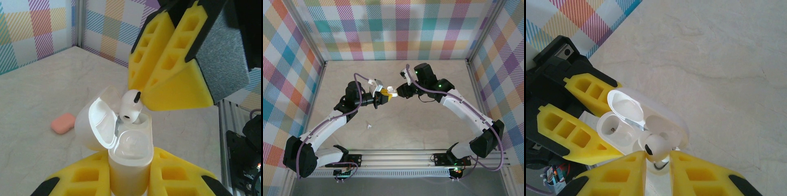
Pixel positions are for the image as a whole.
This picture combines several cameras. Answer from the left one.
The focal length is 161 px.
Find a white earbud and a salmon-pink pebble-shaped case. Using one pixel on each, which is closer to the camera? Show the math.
White earbud: at (131, 107), depth ≈ 9.8 cm
Salmon-pink pebble-shaped case: at (63, 123), depth ≈ 39.2 cm
Depths: 9.8 < 39.2
Answer: white earbud
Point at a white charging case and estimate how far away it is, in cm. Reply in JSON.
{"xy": [130, 157], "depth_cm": 7.1}
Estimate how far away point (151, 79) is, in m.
0.097
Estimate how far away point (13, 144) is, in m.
0.345
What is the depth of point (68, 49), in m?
0.741
